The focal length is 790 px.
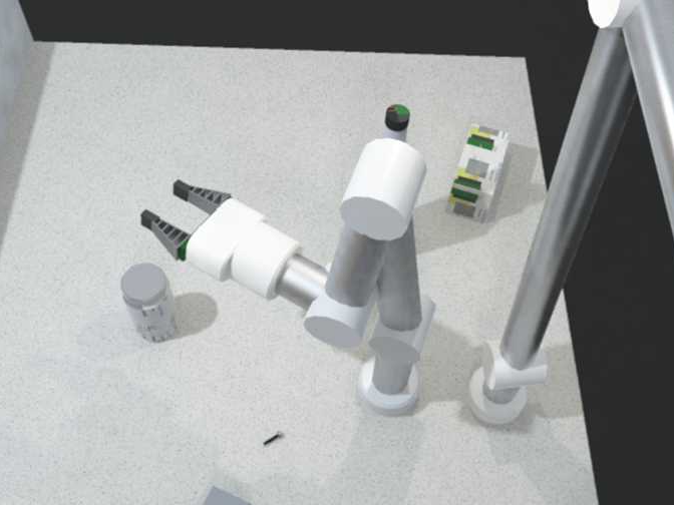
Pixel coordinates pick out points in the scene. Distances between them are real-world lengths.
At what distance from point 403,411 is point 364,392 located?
0.205 feet

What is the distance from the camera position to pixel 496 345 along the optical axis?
98.7cm

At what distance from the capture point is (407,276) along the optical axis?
32.11 inches

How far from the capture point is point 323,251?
4.006 feet

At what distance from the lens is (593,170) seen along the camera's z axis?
2.337 feet

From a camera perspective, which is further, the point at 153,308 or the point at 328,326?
the point at 153,308

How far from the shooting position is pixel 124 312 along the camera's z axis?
3.792 feet

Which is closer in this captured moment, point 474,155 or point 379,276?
point 379,276

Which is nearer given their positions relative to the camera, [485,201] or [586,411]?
[485,201]

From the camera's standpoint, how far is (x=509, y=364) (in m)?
0.970

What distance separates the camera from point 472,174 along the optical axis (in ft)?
3.967

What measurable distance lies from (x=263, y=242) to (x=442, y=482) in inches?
17.11

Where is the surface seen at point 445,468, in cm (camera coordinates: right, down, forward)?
(14.4, 28.7, 105.1)

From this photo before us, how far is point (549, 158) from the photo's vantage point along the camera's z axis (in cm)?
227.2

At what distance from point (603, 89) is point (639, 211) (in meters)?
1.657

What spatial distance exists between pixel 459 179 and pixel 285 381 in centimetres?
40.0

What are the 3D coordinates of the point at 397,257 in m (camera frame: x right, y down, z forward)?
(0.060, 0.004, 0.781)
